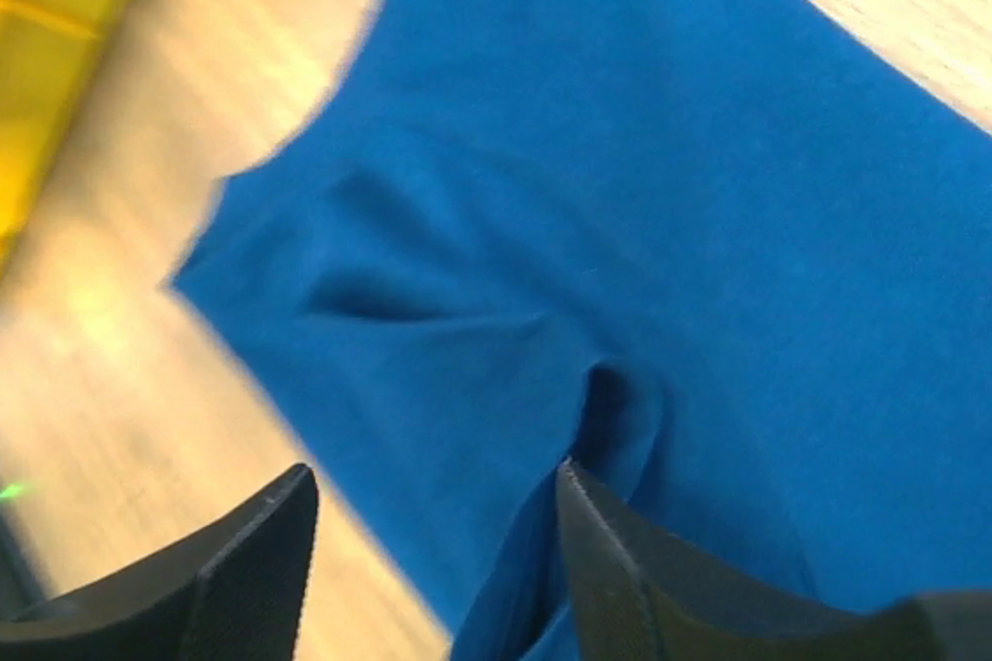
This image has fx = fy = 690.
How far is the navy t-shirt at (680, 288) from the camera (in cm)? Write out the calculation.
Actual size ≈ 21.0 cm
Edges: (335, 479), (976, 126)
Apparent size = sqrt((976 - 335)^2 + (479 - 126)^2) = 732 px
Distance from the camera = focal length * actual size / apparent size = 690 * 21.0 / 732 = 19.8 cm
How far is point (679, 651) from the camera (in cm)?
6.9
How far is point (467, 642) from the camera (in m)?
0.197
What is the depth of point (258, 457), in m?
0.280
